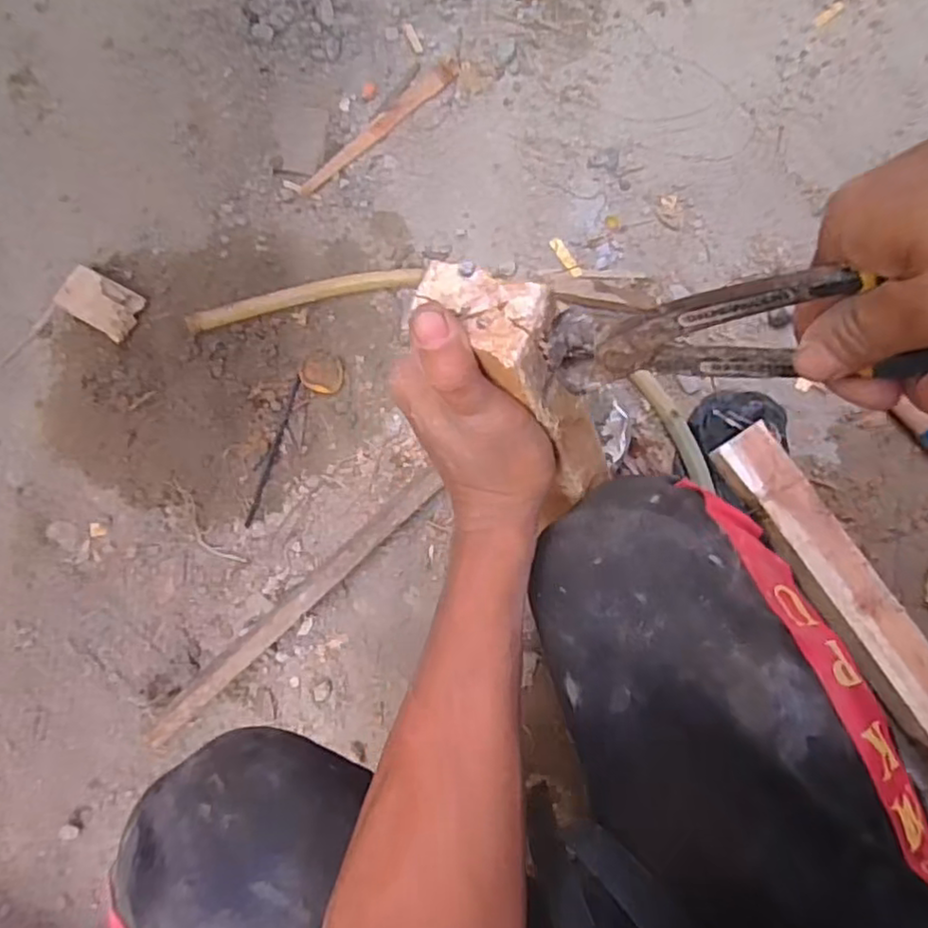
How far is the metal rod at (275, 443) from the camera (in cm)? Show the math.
Endpoints: (300, 378), (245, 527)
True size ≈ 17.2 cm
Size in the image = √((300 − 245)² + (527 − 378)²) = 159 px
Focal length ≈ 660 px
Distance from the camera = focal length × true size / size in the image = 660 × 17.2 / 159 = 71.4 cm
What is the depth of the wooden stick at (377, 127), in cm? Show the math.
Endpoints: (298, 194), (457, 62)
True size ≈ 26.4 cm
Size in the image = √((457 − 298)² + (194 − 62)²) = 207 px
Distance from the camera = focal length × true size / size in the image = 660 × 26.4 / 207 = 84.2 cm
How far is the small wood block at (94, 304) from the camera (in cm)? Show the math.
Endpoints: (65, 279), (137, 324)
True size ≈ 9.7 cm
Size in the image = √((137 − 65)² + (324 − 279)²) = 85 px
Distance from the camera = focal length × true size / size in the image = 660 × 9.7 / 85 = 75.3 cm
